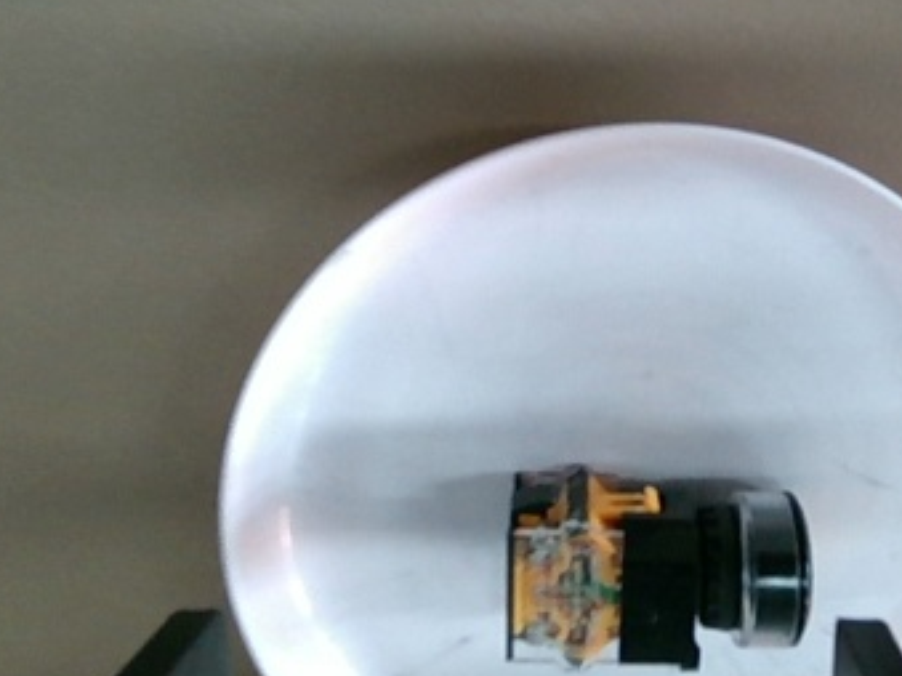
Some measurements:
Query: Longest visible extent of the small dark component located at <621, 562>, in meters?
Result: ~0.063 m
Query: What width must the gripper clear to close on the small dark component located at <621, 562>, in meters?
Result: ~0.038 m
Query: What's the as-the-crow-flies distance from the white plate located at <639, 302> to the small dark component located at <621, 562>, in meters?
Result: ~0.055 m
